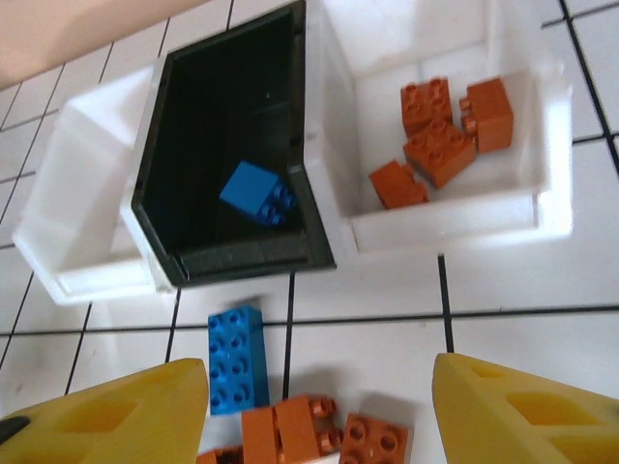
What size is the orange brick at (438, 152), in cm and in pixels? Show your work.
True size ~ 3.3 cm
Edge pixels: (418, 169), (462, 133)
Size in pixels = sqrt((462 - 418)**2 + (169 - 133)**2) = 57 px
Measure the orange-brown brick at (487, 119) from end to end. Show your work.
True size ~ 4.1 cm
Edge pixels: (477, 84), (496, 149)
Size in pixels = sqrt((496 - 477)**2 + (149 - 84)**2) = 68 px
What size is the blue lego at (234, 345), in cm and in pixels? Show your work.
True size ~ 6.1 cm
Edge pixels: (231, 310), (240, 411)
Size in pixels = sqrt((240 - 231)**2 + (411 - 310)**2) = 101 px
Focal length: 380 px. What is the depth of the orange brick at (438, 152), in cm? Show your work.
Distance from the camera = focal length * true size / size in pixels = 380 * 3.3 / 57 = 22.0 cm
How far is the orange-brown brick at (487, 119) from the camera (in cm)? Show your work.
Distance from the camera = focal length * true size / size in pixels = 380 * 4.1 / 68 = 22.9 cm
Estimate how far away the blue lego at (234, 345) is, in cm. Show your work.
Distance from the camera = focal length * true size / size in pixels = 380 * 6.1 / 101 = 23.0 cm
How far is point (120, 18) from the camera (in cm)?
50.3
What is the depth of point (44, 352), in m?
0.34
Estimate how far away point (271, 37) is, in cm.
27.4
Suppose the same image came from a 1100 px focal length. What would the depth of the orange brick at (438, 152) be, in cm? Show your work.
Distance from the camera = focal length * true size / size in pixels = 1100 * 3.3 / 57 = 63.7 cm
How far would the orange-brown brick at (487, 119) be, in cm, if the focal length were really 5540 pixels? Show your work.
Distance from the camera = focal length * true size / size in pixels = 5540 * 4.1 / 68 = 334.0 cm
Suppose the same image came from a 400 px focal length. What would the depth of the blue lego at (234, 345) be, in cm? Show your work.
Distance from the camera = focal length * true size / size in pixels = 400 * 6.1 / 101 = 24.2 cm
